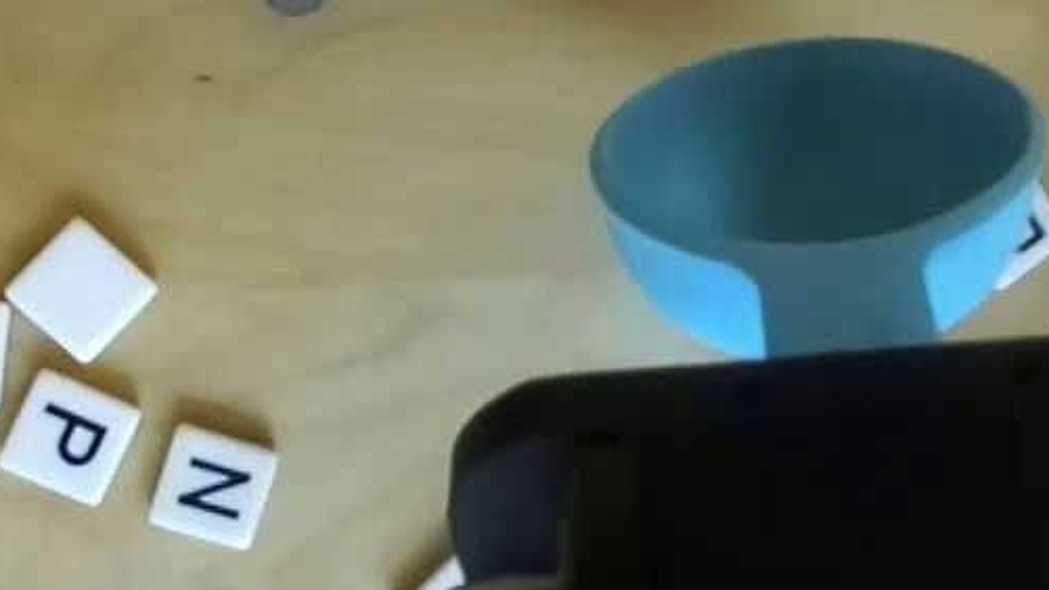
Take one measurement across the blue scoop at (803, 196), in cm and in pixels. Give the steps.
Real size ≈ 5.7 cm
Endpoints: (607, 214), (1039, 175)
Size in pixels = √((1039 − 607)² + (214 − 175)²) = 434 px
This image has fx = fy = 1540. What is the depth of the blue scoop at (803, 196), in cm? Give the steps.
Distance = focal length × real size / size in pixels = 1540 × 5.7 / 434 = 20.2 cm
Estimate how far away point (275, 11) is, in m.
0.27
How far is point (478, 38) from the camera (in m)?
0.28
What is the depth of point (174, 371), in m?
0.27
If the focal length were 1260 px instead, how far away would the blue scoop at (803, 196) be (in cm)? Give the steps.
Distance = focal length × real size / size in pixels = 1260 × 5.7 / 434 = 16.5 cm
